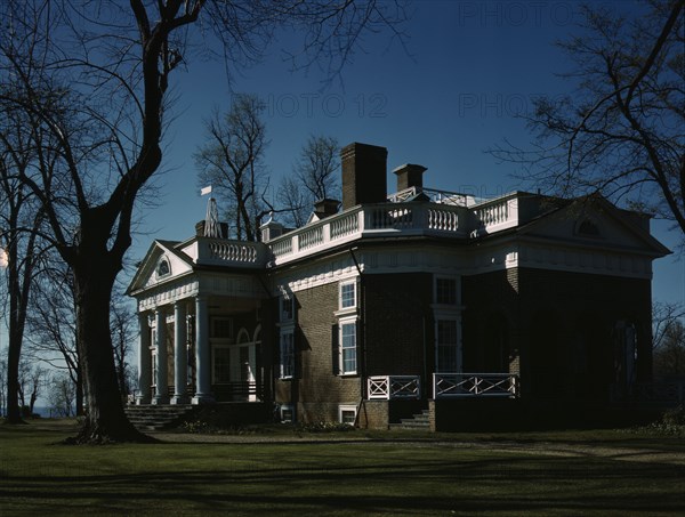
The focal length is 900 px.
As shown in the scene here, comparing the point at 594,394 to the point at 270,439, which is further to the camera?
the point at 594,394

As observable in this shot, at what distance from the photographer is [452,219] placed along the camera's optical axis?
27.4m

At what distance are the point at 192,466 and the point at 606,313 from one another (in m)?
17.0

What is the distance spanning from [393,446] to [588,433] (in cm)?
686

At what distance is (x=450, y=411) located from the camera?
2356 centimetres

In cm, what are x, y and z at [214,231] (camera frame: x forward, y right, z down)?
(3841, -550, -117)

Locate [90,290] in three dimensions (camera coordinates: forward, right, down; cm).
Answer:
(2009, -564, 72)

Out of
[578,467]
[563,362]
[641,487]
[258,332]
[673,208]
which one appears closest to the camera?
[641,487]

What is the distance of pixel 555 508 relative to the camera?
9617 millimetres

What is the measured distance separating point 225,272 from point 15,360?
45.2ft

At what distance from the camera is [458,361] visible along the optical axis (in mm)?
27016

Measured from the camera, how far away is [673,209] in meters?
19.2

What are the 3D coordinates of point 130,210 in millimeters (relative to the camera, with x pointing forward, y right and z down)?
(20109, -4747, -1075)

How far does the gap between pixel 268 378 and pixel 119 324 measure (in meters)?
32.2

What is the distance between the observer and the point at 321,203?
119ft

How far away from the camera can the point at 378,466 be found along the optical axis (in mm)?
13531

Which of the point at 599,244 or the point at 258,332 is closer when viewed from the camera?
the point at 599,244

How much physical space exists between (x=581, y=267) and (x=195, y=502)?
1900cm

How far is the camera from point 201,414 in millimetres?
30453

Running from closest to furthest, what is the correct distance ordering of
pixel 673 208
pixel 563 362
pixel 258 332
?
pixel 673 208
pixel 563 362
pixel 258 332

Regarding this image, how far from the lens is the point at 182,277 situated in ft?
111

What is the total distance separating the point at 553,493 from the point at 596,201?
15.6 metres

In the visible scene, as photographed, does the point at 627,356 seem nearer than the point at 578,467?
No
